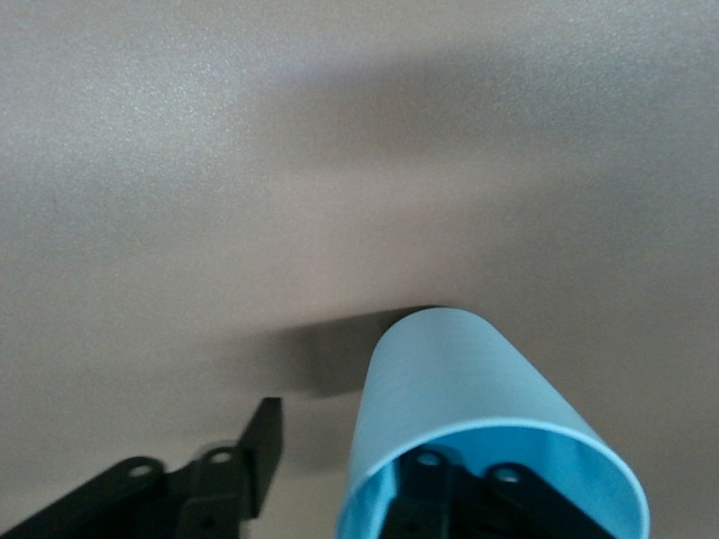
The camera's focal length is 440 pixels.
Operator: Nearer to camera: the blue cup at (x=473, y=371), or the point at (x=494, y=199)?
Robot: the blue cup at (x=473, y=371)
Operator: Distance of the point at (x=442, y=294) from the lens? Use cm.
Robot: 17.5cm
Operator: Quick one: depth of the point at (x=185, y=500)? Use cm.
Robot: 9.8cm
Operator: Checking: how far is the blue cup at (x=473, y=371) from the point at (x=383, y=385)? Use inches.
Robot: 1.1in
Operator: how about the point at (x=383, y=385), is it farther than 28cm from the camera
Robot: no
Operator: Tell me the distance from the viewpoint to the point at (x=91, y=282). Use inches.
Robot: 6.6in
